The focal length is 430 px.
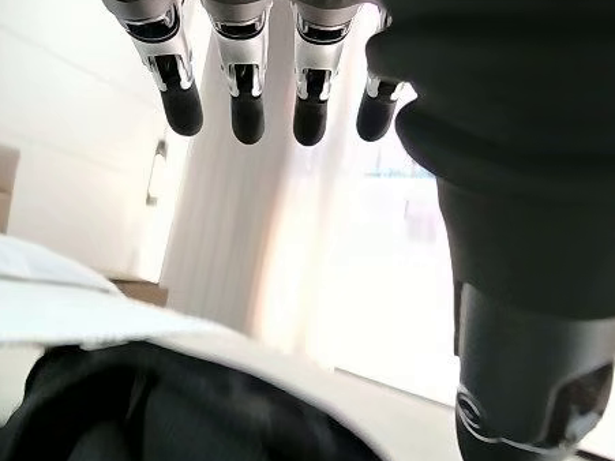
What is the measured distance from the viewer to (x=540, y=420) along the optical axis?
77mm

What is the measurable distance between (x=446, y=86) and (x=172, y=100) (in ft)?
0.400

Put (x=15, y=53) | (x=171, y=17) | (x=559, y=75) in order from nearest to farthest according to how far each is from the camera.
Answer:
(x=559, y=75) → (x=171, y=17) → (x=15, y=53)

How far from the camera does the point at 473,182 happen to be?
0.065 metres

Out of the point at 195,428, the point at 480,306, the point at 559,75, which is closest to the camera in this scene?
the point at 559,75

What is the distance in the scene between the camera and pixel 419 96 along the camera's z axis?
68mm

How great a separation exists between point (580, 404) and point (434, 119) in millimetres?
54

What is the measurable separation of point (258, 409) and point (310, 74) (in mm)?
134

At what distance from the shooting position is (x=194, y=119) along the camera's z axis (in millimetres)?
167

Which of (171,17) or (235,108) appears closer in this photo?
(171,17)

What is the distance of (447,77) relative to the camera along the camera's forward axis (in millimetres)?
61

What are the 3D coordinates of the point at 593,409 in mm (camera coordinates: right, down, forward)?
(50, 31, 79)

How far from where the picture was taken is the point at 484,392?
0.080 m

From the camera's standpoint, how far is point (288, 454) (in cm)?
16.4

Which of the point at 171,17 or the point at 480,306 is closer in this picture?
the point at 480,306

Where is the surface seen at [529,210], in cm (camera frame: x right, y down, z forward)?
(3.1, -0.3, 6.2)

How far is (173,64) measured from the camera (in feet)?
0.461

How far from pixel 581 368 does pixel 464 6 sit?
0.191 ft

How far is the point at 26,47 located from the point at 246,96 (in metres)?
1.990

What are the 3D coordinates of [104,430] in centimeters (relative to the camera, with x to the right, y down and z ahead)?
(-7.4, 7.3, 15.1)

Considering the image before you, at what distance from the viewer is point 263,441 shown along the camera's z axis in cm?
15.9

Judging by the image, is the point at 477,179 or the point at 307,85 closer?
the point at 477,179
